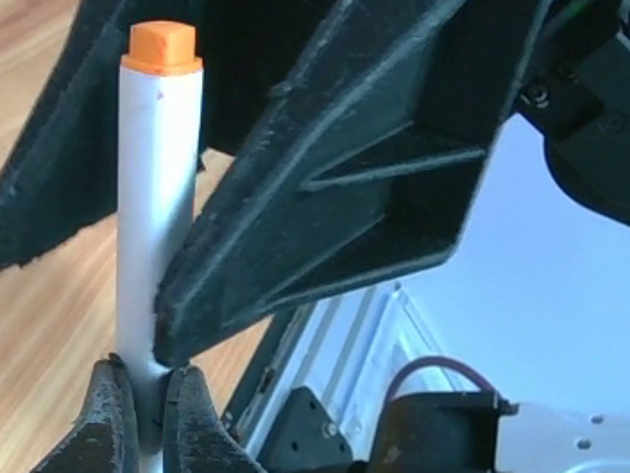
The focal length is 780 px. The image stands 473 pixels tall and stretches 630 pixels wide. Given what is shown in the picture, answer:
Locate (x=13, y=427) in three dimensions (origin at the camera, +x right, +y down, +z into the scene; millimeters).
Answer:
(-138, 87, 332)

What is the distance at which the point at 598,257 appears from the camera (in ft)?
2.192

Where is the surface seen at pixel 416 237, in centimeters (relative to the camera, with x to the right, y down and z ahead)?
(2.0, 0.0, 17.1)

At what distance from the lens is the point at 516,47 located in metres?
0.152

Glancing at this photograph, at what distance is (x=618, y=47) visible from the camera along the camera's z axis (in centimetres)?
22.4

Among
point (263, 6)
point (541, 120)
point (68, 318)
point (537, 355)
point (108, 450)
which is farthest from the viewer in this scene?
point (537, 355)

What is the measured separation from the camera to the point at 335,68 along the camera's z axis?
0.422ft

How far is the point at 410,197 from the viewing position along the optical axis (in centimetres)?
17.1

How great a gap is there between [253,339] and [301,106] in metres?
0.401

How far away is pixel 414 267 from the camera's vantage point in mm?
167

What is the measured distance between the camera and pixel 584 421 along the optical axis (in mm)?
391

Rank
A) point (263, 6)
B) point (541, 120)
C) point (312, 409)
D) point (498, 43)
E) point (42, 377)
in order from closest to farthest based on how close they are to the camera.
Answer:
point (498, 43)
point (263, 6)
point (541, 120)
point (42, 377)
point (312, 409)

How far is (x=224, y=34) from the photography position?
7.03 inches

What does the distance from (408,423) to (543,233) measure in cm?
31.0

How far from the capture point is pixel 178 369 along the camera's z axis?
0.131m

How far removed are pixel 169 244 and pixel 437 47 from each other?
2.59 inches

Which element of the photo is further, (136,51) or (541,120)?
(541,120)

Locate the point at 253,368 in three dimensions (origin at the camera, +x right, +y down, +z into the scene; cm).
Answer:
(-4.2, 8.7, 50.7)

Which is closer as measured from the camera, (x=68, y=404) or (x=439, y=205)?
(x=439, y=205)

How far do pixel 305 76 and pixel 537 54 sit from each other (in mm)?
131

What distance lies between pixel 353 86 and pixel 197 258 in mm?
37

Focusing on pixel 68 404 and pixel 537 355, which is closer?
pixel 68 404

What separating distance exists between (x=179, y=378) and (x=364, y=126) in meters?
0.054
